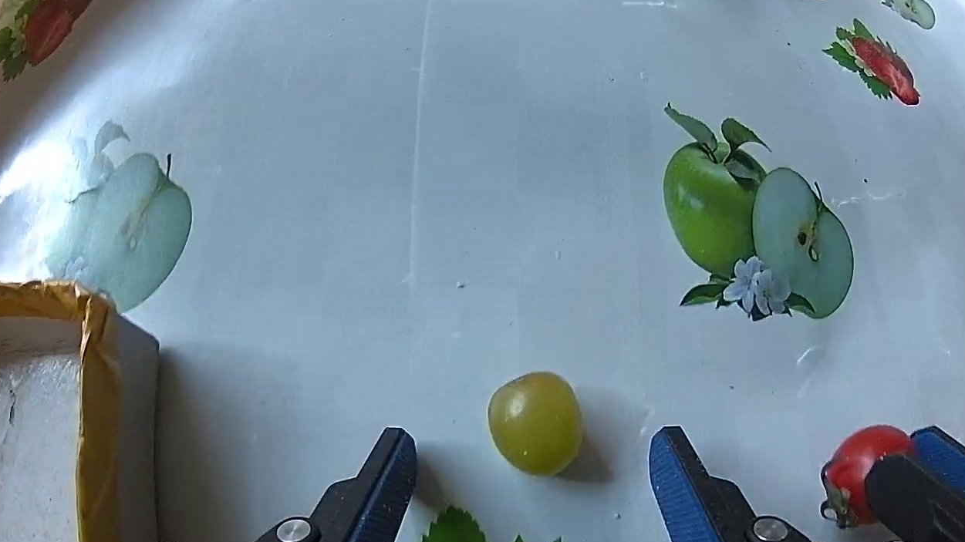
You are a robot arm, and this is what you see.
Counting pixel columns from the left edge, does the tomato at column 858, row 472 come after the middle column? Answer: Yes
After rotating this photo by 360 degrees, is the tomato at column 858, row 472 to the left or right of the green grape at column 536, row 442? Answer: Right
